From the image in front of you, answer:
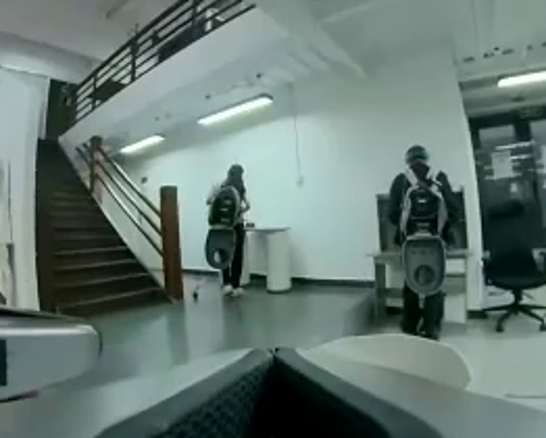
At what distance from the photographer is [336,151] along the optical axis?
11.908 feet

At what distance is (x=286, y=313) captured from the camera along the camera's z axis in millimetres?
2819

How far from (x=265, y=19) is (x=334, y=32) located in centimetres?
63.8

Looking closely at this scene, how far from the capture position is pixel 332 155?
3.661 metres

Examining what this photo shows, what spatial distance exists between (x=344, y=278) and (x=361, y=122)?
1.825 m

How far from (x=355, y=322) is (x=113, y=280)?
2.568 m

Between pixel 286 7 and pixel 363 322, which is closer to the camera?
pixel 286 7

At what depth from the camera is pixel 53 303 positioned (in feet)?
7.975

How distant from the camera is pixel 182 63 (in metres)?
3.277

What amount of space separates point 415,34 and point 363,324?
290.8cm

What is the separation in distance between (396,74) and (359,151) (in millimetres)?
964

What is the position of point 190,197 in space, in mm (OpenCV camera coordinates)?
(-1357, -353, 5088)

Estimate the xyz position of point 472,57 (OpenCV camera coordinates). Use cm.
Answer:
(234.7, -186.5, 306.1)

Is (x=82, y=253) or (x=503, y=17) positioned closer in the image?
(x=503, y=17)

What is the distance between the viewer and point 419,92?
302.2 centimetres

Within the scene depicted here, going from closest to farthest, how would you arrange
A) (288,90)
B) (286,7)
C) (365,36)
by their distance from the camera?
1. (286,7)
2. (365,36)
3. (288,90)

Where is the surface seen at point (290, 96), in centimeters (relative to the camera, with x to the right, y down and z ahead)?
(23.3, -159.8, 394.3)

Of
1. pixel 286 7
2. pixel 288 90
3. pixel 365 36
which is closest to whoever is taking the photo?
pixel 286 7

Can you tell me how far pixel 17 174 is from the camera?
2361 millimetres

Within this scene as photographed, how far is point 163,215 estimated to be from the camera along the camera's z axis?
340.8cm

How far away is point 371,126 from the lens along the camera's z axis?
3.357 m

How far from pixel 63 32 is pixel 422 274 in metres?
8.134

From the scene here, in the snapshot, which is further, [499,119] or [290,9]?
[499,119]
